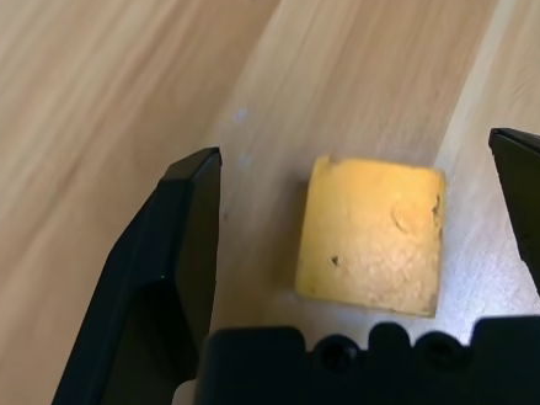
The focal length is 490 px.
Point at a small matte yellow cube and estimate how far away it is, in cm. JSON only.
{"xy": [372, 233], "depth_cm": 14.1}
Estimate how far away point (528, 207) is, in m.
0.104
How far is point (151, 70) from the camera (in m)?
0.194
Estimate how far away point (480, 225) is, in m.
0.178
